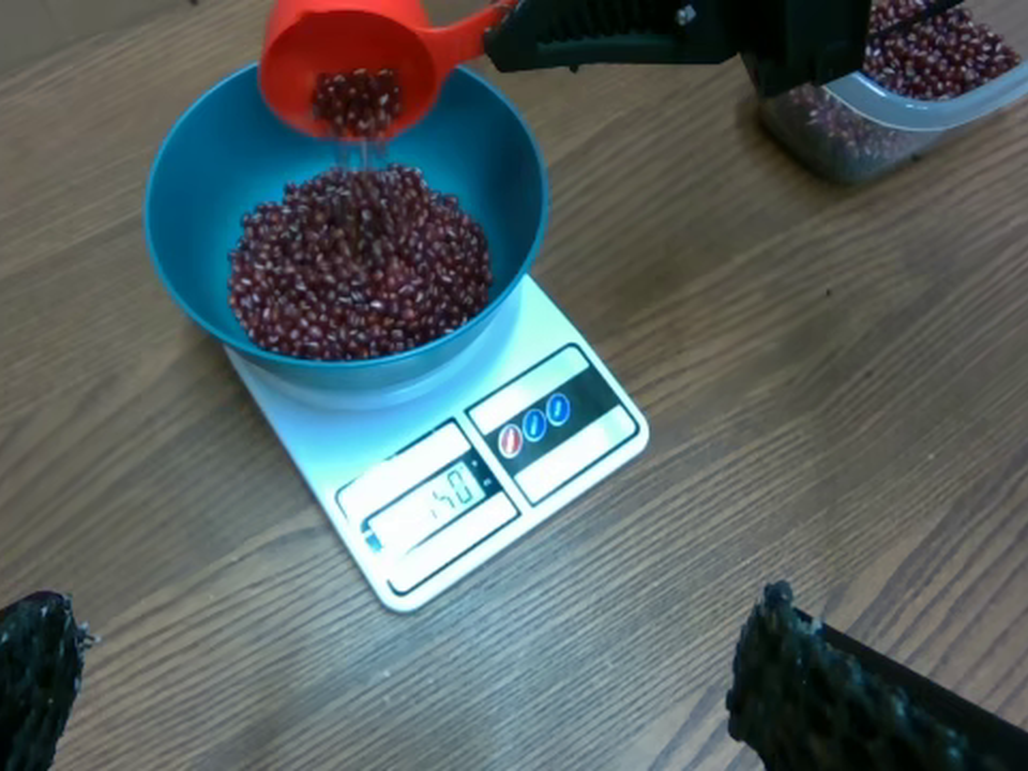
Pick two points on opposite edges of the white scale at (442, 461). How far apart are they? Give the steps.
Physical size: about 15.1 cm
Edge pixels: (313, 487), (569, 323)
Size in pixels = sqrt((569 - 313)^2 + (487 - 323)^2) = 304 px
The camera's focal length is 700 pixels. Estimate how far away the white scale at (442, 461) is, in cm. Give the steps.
Distance from the camera = focal length * physical size / size in pixels = 700 * 15.1 / 304 = 34.8 cm
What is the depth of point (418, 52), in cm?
23.9
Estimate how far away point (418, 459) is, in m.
0.33
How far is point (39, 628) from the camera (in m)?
0.09
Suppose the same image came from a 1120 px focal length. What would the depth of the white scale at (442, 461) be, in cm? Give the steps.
Distance from the camera = focal length * physical size / size in pixels = 1120 * 15.1 / 304 = 55.6 cm
